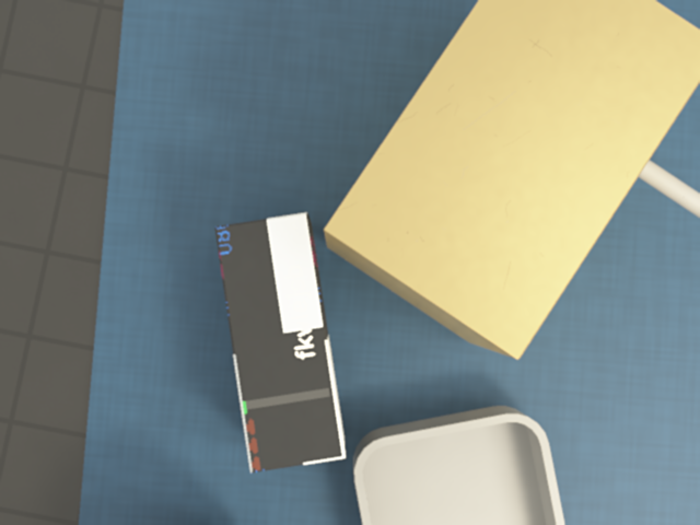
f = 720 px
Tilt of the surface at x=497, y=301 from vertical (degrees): 90
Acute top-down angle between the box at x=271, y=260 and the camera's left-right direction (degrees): 81
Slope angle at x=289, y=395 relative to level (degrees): 0
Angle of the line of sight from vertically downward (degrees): 3
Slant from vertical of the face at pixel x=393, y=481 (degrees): 90
